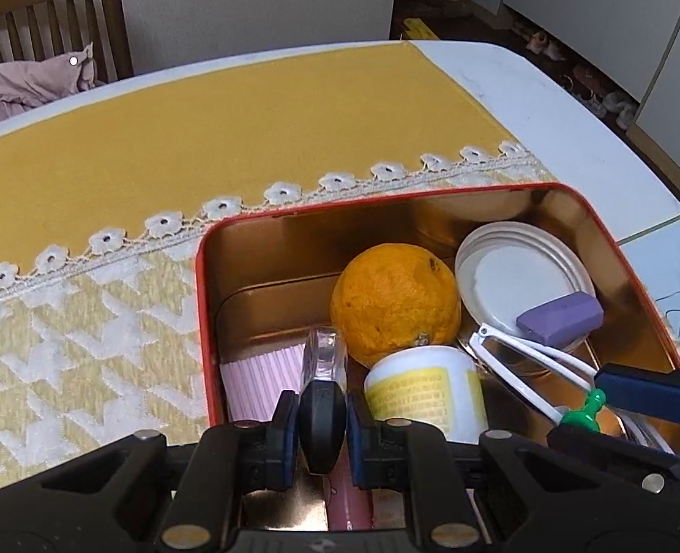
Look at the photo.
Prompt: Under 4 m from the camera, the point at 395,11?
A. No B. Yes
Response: B

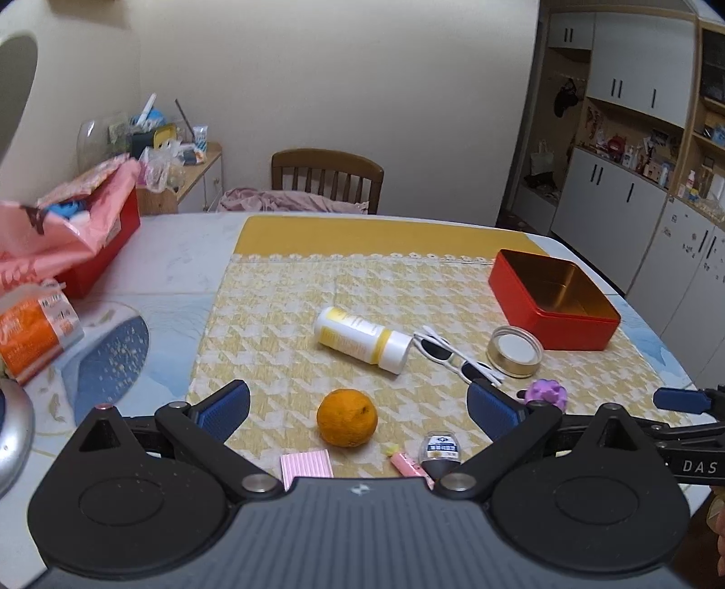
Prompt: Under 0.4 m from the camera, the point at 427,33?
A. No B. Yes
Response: A

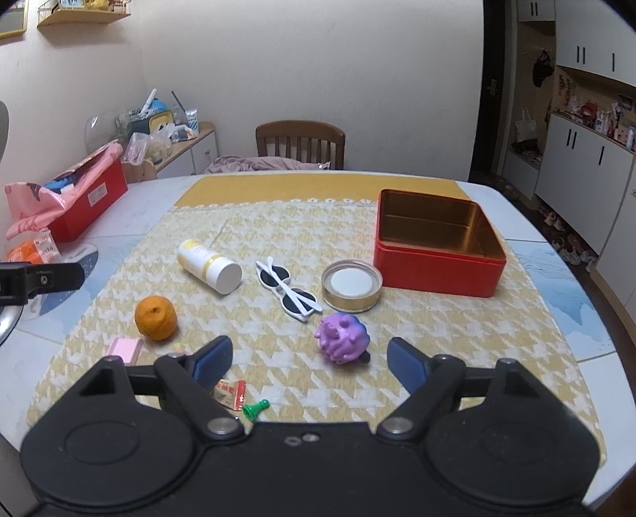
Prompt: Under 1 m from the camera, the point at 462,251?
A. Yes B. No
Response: A

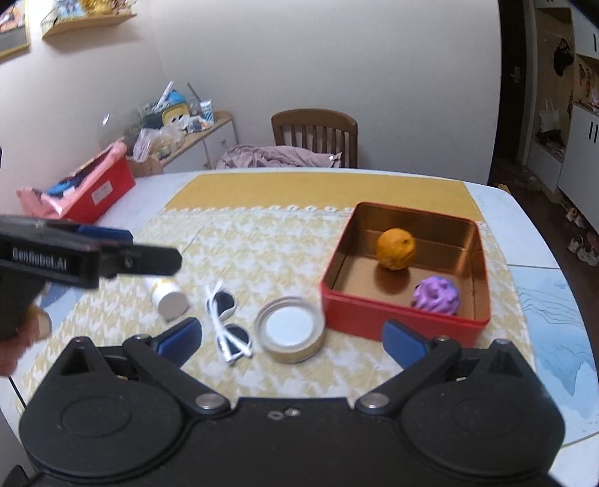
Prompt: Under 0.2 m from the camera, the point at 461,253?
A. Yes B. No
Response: B

